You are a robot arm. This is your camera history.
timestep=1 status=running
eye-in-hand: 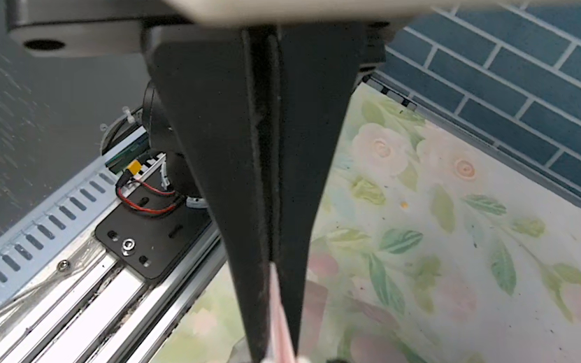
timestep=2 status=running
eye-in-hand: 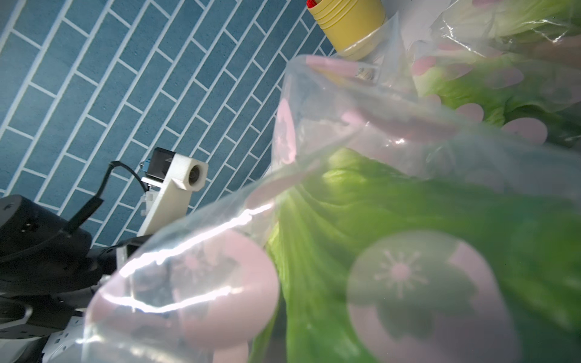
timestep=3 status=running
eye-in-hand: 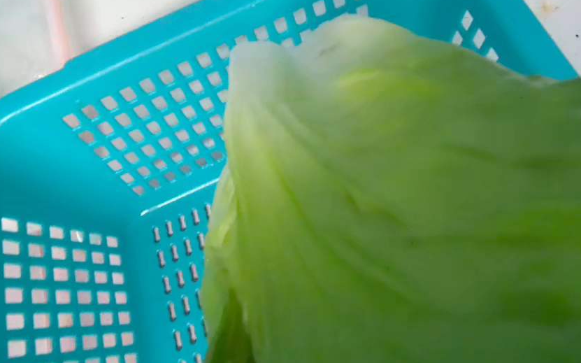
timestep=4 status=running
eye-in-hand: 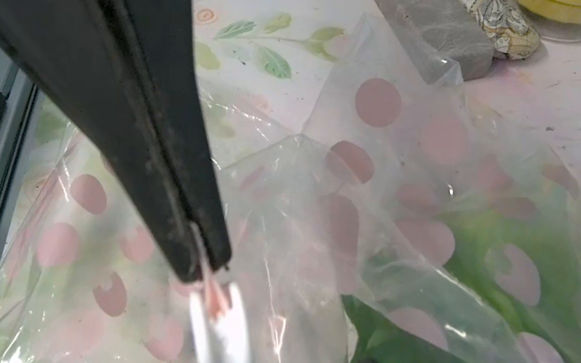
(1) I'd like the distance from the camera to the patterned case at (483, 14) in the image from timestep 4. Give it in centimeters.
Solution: About 46.7 cm.
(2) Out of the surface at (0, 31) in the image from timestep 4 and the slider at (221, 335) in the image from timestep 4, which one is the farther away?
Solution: the slider at (221, 335) in the image from timestep 4
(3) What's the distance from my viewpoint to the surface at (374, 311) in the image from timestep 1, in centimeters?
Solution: Looks like 43.6 cm.
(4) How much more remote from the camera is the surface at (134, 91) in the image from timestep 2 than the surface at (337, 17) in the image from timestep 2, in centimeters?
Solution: The surface at (134, 91) in the image from timestep 2 is farther by 6.4 cm.
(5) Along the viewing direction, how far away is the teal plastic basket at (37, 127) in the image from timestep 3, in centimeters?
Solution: Its depth is about 23.5 cm.
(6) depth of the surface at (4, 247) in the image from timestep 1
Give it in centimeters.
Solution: 39.2 cm, roughly.
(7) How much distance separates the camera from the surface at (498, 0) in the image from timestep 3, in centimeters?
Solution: That's 19.5 cm.
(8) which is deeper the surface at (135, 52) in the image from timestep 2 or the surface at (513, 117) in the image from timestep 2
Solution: That's the surface at (135, 52) in the image from timestep 2.
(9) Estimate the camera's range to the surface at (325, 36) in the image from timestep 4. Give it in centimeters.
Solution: Its depth is about 49.6 cm.
